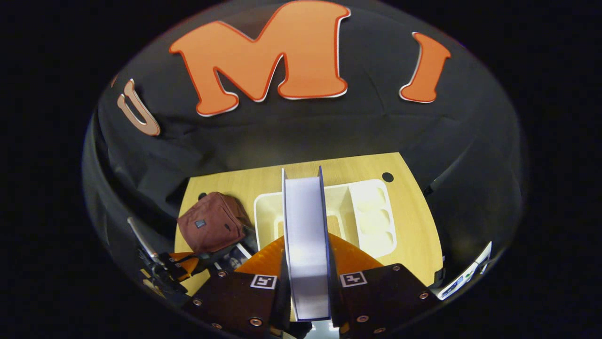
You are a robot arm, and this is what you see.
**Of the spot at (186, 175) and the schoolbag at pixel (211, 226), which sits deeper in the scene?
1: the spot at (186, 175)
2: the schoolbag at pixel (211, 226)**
1

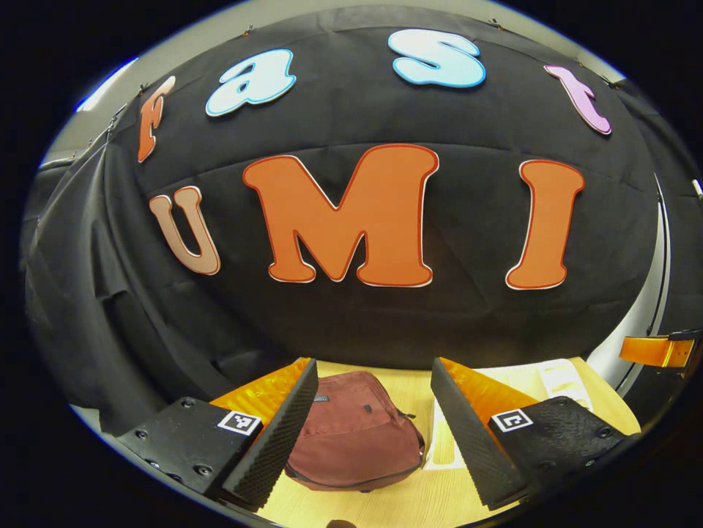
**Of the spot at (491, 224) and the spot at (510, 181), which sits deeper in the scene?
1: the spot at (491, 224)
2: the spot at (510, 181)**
1

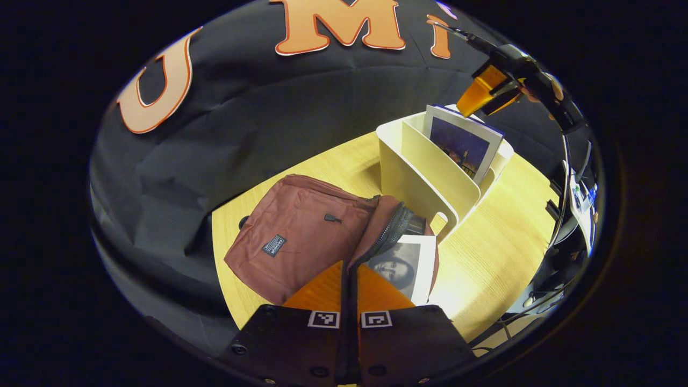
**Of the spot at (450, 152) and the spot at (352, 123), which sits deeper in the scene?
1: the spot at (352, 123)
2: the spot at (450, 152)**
1

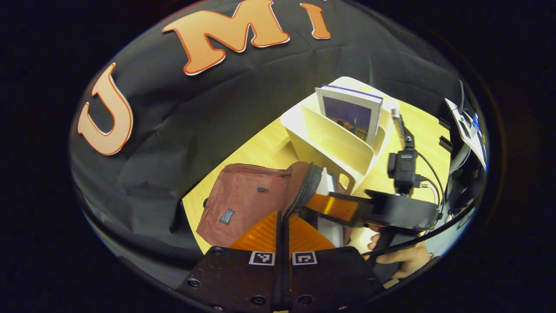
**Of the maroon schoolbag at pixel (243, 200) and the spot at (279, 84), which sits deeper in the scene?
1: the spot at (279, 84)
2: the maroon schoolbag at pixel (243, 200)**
1

